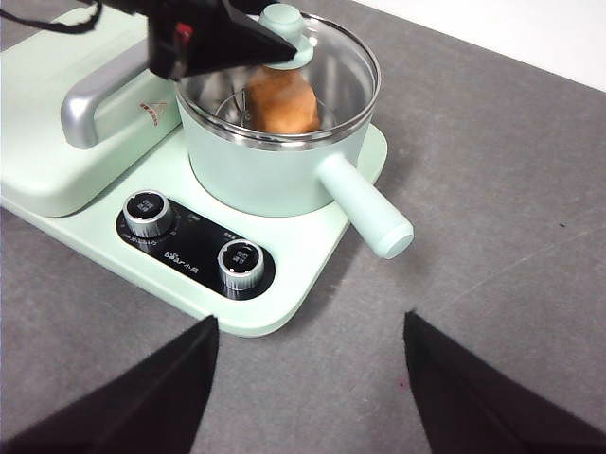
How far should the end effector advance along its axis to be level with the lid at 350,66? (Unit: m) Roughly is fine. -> 0.27 m
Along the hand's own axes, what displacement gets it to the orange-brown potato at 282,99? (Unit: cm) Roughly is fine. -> left: 2 cm, up: 4 cm, forward: 23 cm
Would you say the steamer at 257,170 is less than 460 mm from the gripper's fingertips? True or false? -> true
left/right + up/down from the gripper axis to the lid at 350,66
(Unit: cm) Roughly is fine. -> right: 3 cm, up: 7 cm
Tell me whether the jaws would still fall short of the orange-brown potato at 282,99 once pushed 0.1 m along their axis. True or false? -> true
